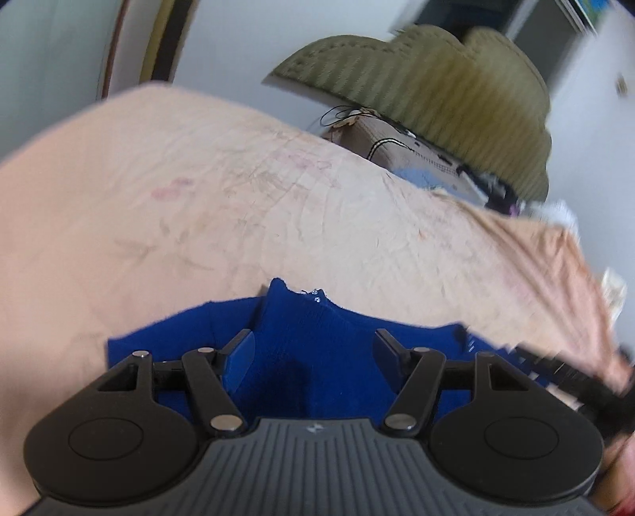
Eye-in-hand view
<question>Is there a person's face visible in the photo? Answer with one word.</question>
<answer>No</answer>
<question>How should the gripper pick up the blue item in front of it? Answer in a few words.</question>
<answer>Pinch a raised fold gently</answer>
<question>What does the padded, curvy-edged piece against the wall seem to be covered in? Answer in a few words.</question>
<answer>Ribbed olive-green fabric</answer>
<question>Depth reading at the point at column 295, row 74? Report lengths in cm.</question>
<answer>105.6</answer>
